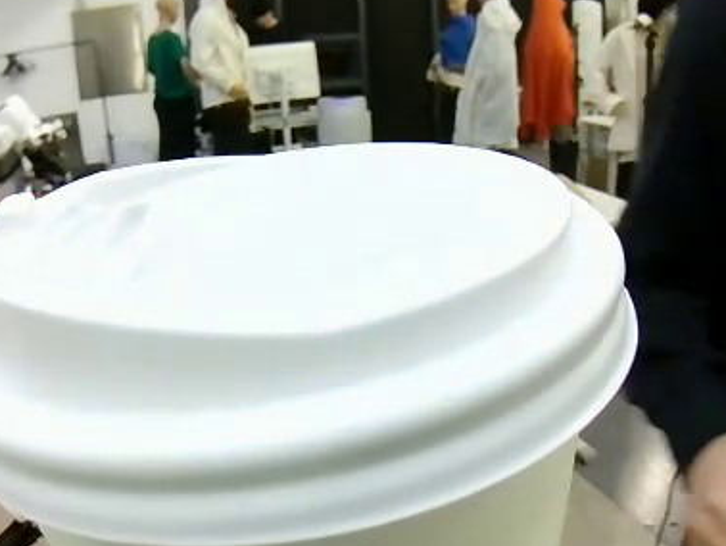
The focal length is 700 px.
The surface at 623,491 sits 212 centimeters from the camera.
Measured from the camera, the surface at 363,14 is 631 centimeters away.
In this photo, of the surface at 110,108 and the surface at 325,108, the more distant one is the surface at 110,108.
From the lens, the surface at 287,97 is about 503 centimeters away.
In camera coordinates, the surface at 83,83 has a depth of 562 centimeters.
